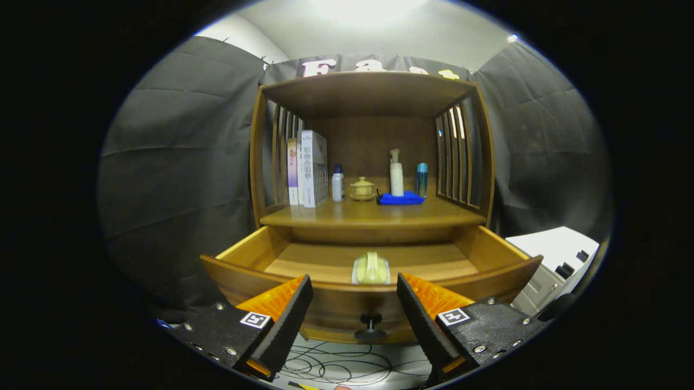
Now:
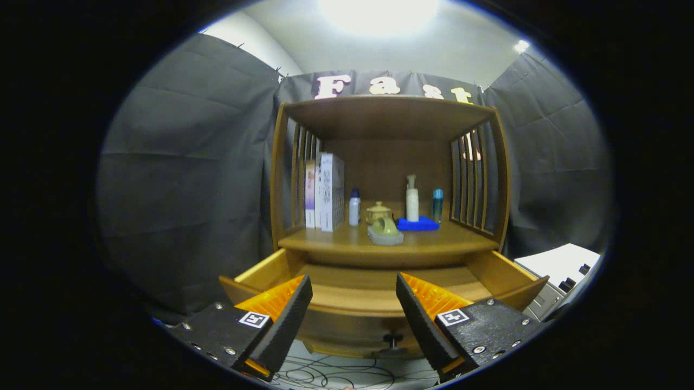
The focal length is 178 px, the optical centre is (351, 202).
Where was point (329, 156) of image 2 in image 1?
[309, 132]
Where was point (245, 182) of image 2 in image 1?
[233, 168]
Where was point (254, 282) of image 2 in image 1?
[235, 259]
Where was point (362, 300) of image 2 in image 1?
[344, 274]
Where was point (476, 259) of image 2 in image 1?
[463, 236]
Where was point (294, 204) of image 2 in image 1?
[276, 182]
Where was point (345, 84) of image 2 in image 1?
[330, 68]
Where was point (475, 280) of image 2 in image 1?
[463, 257]
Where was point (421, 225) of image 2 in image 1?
[405, 199]
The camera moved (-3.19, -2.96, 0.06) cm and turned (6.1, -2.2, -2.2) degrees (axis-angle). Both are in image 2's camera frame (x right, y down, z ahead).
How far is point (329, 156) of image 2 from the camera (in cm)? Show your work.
Match in image 1: (309, 132)
Lens distortion: too large to triangulate
Estimated depth: about 47.7 cm
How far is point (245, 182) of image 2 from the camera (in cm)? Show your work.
Match in image 1: (233, 168)
Lens distortion: too large to triangulate
Estimated depth: about 86.5 cm
